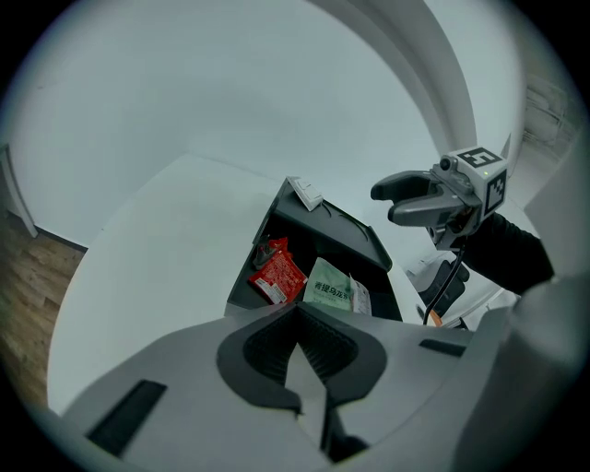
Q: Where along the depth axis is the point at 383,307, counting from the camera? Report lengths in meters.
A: 0.201
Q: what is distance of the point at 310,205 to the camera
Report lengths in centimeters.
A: 23.4
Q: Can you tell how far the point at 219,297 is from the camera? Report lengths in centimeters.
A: 14.1
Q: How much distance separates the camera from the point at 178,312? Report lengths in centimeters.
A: 10.5
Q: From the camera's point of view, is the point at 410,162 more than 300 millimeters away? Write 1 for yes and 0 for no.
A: 1
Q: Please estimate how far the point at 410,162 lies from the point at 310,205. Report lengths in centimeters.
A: 68.0
